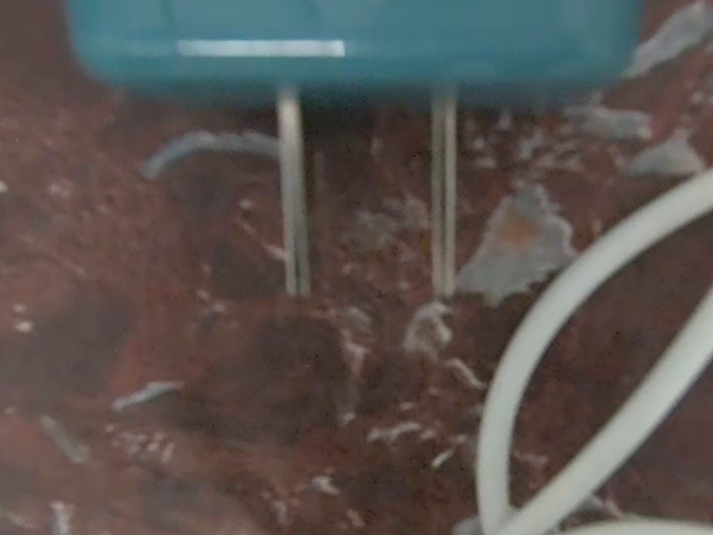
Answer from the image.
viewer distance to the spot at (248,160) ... 81 mm.
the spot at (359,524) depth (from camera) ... 84 mm.
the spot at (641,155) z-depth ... 74 mm.
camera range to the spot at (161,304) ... 85 mm.
